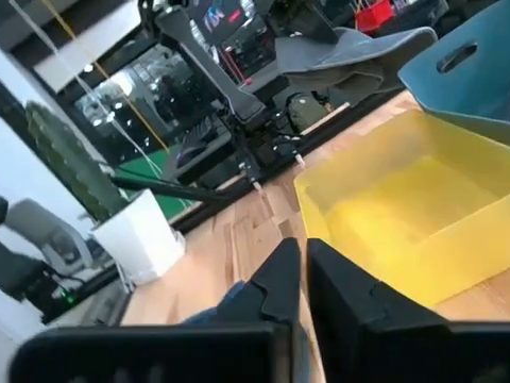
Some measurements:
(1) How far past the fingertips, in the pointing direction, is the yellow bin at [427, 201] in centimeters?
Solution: Approximately 26.6 cm.
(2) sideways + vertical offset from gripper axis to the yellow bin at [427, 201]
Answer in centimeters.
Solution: Shift 16.5 cm to the right and 9.2 cm down.
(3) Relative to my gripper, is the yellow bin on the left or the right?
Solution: Going by the photo, right.
